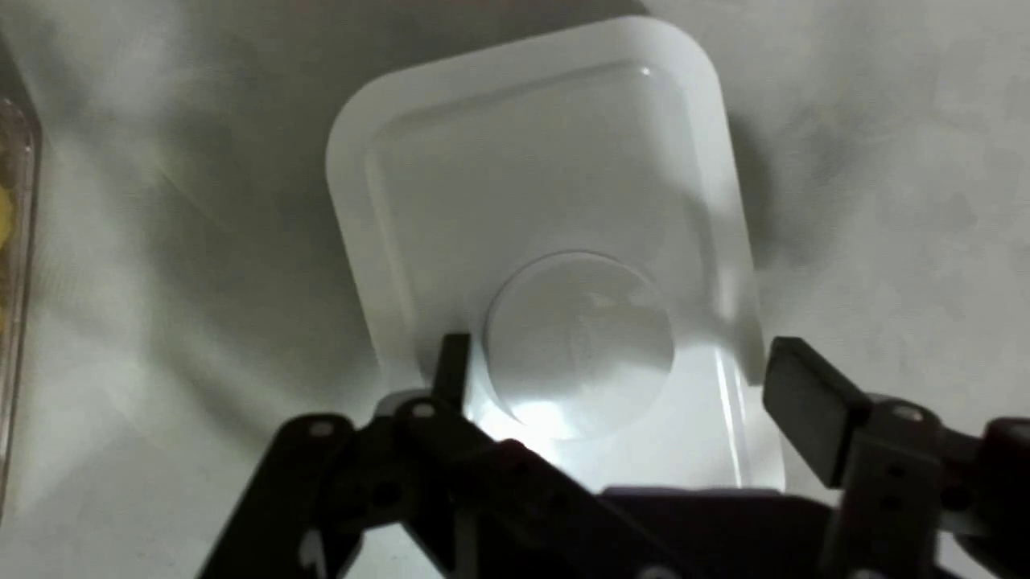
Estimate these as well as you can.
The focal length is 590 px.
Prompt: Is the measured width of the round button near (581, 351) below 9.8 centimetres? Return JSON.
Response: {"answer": true}

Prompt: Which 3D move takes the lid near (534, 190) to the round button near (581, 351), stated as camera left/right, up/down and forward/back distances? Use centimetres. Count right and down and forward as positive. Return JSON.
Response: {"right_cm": 1.3, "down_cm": 4.3, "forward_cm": 0.8}

